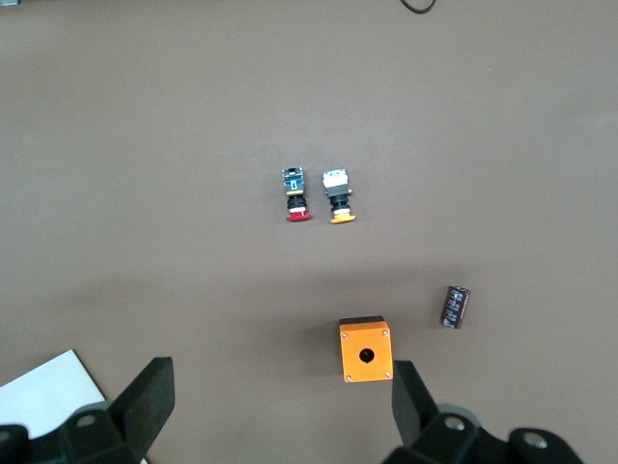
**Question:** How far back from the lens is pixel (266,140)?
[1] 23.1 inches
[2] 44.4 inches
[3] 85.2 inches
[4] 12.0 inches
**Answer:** [1] 23.1 inches

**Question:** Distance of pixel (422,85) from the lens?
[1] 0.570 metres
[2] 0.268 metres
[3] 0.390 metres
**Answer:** [1] 0.570 metres

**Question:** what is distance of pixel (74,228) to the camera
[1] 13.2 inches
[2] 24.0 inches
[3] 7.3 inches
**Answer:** [2] 24.0 inches

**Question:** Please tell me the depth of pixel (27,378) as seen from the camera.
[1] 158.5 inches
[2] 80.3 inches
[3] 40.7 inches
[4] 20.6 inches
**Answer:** [4] 20.6 inches

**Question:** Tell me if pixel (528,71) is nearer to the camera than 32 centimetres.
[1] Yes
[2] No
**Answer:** [2] No

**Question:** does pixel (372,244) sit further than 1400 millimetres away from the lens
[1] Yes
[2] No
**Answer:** [2] No

